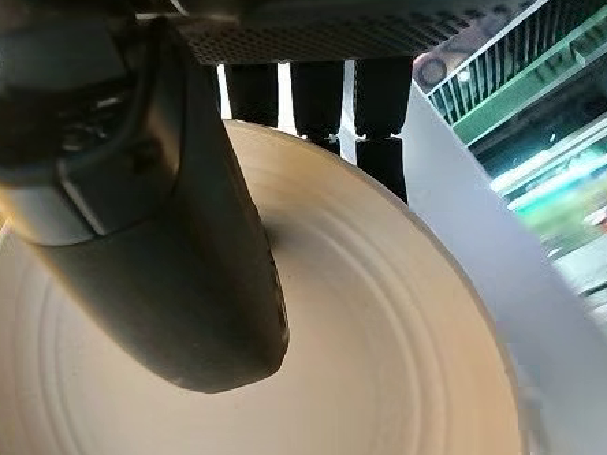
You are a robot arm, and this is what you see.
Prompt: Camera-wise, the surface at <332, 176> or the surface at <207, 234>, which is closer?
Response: the surface at <207, 234>

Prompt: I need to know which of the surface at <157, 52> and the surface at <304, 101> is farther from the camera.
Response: the surface at <304, 101>

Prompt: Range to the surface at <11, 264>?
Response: ~120 millimeters

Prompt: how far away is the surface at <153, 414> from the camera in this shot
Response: ~134 millimeters

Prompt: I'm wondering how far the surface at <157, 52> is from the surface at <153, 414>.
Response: ~124 millimeters

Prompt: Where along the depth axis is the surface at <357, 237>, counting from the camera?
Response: ~104 millimeters

